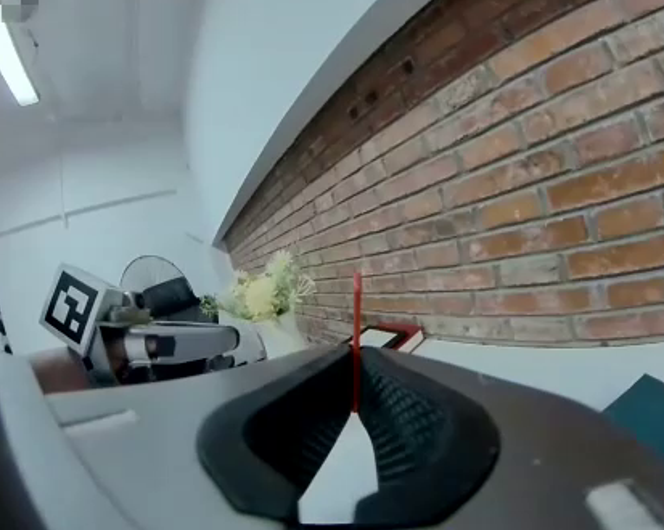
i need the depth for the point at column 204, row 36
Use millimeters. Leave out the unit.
1007
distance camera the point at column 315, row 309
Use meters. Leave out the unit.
1.120
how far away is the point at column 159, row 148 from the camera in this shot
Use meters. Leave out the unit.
2.276
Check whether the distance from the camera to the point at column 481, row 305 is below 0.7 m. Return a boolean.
true
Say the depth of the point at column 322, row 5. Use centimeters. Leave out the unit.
33.2
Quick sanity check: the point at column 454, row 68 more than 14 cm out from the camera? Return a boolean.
true
